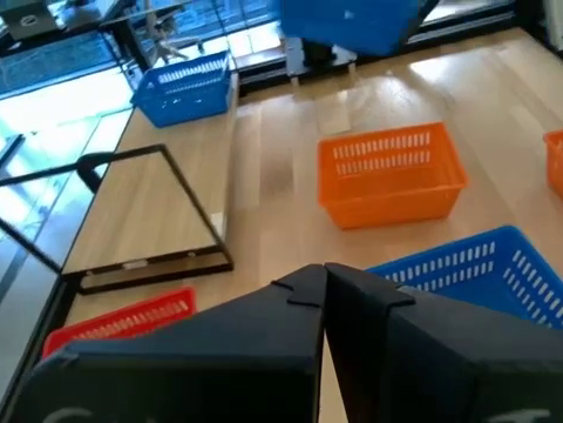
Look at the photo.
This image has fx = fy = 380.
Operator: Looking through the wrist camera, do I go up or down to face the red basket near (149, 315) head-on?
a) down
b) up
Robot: a)
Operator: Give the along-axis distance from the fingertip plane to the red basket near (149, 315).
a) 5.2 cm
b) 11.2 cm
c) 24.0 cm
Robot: c)
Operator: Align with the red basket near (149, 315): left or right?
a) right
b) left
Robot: b)
